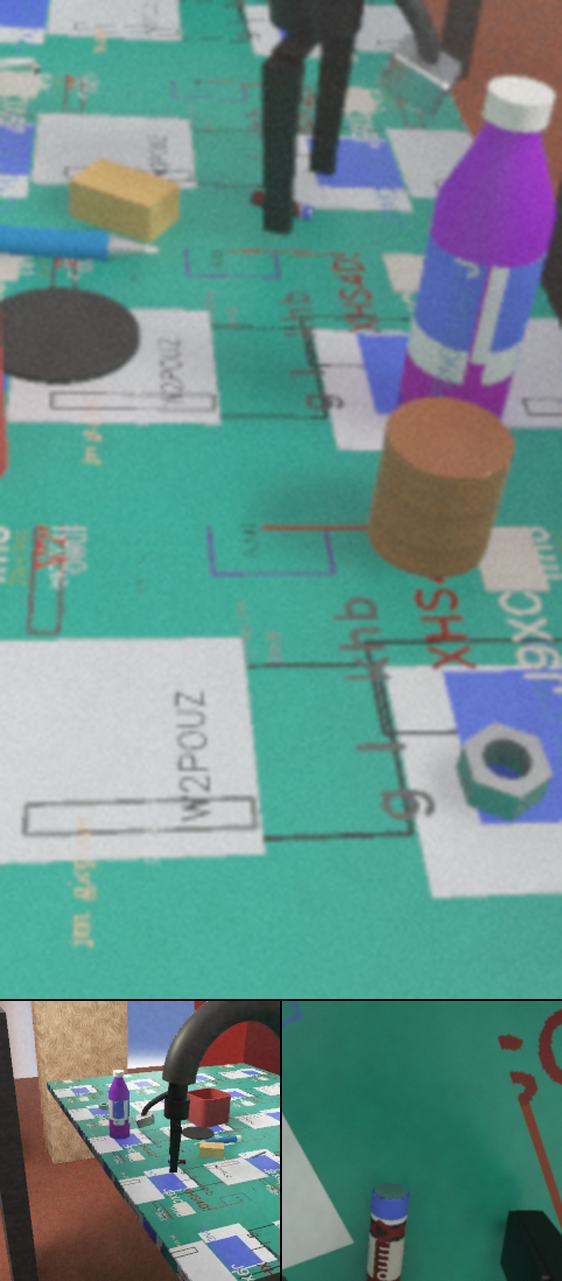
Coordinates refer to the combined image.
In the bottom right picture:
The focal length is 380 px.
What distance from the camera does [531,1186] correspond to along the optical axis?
11.7 centimetres

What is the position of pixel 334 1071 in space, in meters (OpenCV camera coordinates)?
(-0.023, -0.019, 0.100)

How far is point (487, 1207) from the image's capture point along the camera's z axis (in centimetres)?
11.8

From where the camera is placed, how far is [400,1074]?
0.102 meters

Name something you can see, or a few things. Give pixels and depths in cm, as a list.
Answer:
- battery (385, 1251): 10.9 cm

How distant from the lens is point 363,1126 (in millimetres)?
106

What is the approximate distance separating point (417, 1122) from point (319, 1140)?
28 millimetres

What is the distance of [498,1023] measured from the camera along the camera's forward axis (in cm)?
9.9

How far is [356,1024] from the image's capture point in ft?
0.316

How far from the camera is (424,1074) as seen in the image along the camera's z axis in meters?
0.102

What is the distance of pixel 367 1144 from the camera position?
108 millimetres

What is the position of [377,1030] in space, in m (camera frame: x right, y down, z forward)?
(-0.012, -0.028, 0.097)
